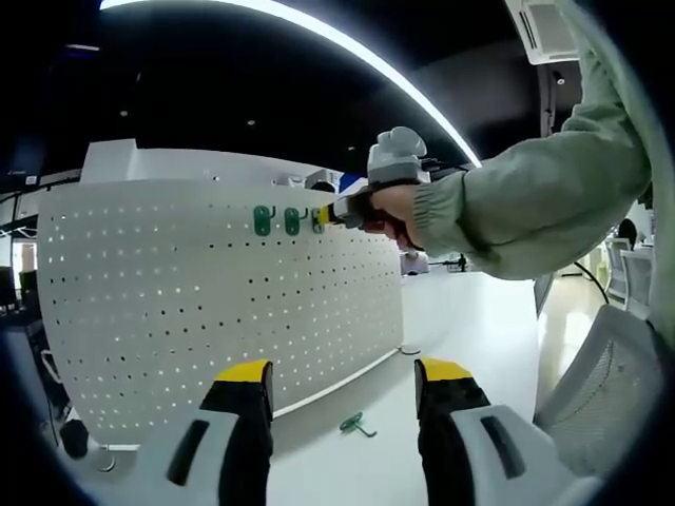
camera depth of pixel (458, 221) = 18.1 cm
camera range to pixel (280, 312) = 31.6 cm
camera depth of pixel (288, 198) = 33.4 cm
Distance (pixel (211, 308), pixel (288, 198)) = 19.9 cm
